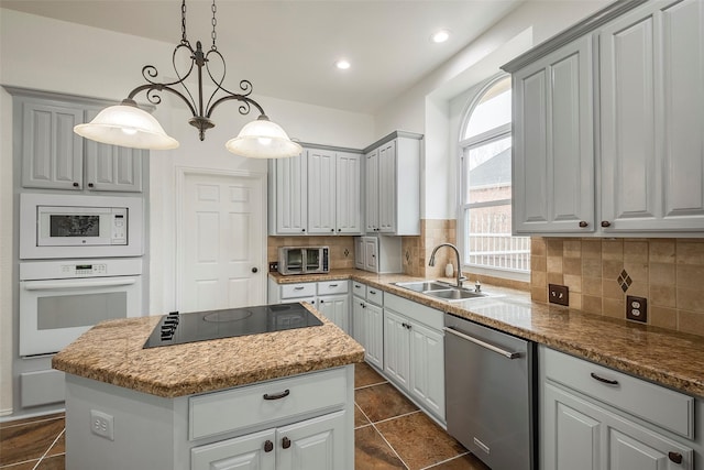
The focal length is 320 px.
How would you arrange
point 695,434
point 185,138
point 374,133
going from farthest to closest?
point 374,133
point 185,138
point 695,434

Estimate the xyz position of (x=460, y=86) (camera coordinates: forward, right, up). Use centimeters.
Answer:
(303, 104, 142)

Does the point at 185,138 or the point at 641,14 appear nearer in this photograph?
the point at 641,14

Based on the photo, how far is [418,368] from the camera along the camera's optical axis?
7.93 ft

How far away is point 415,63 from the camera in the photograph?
118 inches

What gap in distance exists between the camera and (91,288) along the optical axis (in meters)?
2.55

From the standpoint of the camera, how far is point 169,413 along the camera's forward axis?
1.05 m

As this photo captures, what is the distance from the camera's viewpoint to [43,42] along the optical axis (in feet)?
8.07

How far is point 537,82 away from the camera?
72.9 inches

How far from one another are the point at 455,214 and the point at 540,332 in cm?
195

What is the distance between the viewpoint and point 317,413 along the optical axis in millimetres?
1242

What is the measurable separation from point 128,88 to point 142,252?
139 cm

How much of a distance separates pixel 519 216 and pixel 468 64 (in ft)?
5.03

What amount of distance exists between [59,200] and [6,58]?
1.11m

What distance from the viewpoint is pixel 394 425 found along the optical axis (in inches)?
89.7

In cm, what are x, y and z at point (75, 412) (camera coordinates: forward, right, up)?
(120, -105, -67)

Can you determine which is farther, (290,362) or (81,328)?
(81,328)

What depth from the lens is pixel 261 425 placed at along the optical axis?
3.79 feet

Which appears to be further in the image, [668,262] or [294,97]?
[294,97]

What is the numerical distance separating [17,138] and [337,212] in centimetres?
273

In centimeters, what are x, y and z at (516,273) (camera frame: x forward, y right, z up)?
(266, 138, -32)

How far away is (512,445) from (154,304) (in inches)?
113

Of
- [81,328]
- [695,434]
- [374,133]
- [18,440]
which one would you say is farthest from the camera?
[374,133]
